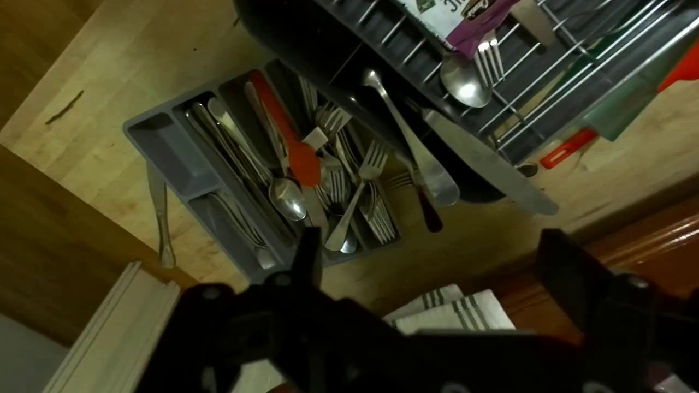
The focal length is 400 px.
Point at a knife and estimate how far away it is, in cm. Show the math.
Position in the image: (477, 154)
Endpoints: (418, 107), (551, 214)
Apparent span = sqrt((551 - 418)^2 + (214 - 107)^2) = 171 px
True span ≈ 14.3 cm
Depth = focal length * true span / apparent span = 400 * 14.3 / 171 = 33.5 cm
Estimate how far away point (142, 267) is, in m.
2.041
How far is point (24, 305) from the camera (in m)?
2.313
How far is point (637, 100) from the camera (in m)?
0.412
